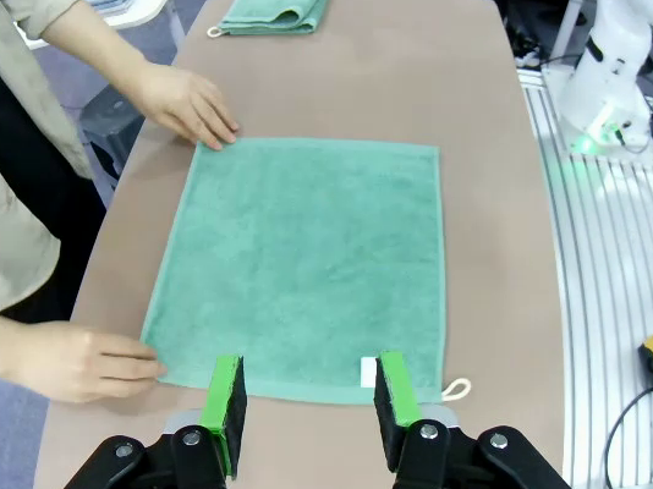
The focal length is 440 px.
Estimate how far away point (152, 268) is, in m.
0.529
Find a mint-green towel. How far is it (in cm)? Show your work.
Position in the image: (303, 264)
Opposite edges: (162, 262), (444, 277)
Apparent size = sqrt((444 - 162)^2 + (277 - 262)^2) = 282 px
Physical size: about 33.7 cm
Depth = focal length * physical size / apparent size = 440 * 33.7 / 282 = 52.6 cm
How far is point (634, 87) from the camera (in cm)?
60.8
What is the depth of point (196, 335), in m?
0.482
